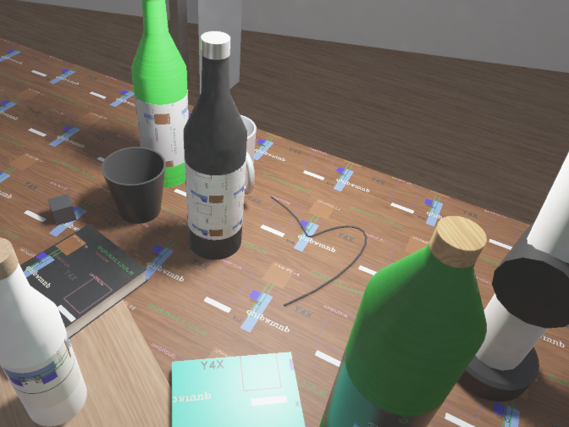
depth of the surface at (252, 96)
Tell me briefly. Maybe 280.4 cm.
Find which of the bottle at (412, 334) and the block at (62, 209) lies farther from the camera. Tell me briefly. The block, by depth.
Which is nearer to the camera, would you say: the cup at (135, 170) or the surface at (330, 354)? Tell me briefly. Going with the surface at (330, 354).
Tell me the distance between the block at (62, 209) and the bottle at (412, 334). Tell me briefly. ~54.2 cm
